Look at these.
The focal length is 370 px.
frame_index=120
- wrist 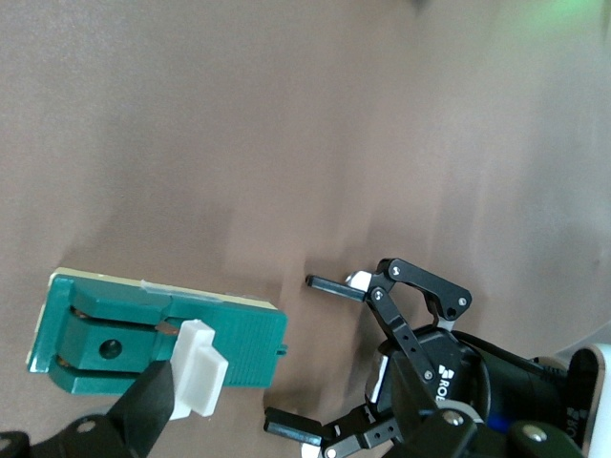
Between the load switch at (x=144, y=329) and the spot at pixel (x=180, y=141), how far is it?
~103 millimetres
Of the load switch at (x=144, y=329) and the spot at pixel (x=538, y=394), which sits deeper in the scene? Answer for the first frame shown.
The spot at pixel (x=538, y=394)
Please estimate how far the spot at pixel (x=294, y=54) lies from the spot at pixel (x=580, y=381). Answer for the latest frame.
~243 millimetres
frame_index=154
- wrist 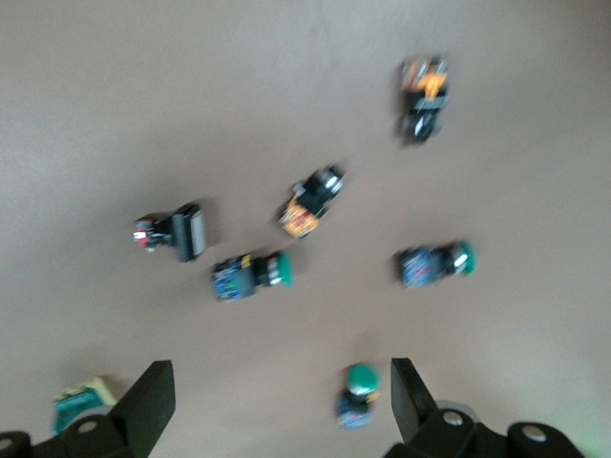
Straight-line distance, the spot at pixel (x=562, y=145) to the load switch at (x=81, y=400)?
~591 millimetres
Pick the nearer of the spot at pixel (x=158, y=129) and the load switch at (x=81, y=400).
The spot at pixel (x=158, y=129)
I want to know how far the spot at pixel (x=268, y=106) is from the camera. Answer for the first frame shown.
~228 millimetres
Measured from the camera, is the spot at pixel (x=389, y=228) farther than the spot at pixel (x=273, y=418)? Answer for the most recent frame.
No
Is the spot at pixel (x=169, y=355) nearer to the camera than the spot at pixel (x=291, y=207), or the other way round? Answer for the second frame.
The spot at pixel (x=291, y=207)
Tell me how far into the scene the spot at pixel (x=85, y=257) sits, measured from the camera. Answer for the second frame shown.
~371 millimetres
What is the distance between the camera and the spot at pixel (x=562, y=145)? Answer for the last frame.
~396 millimetres
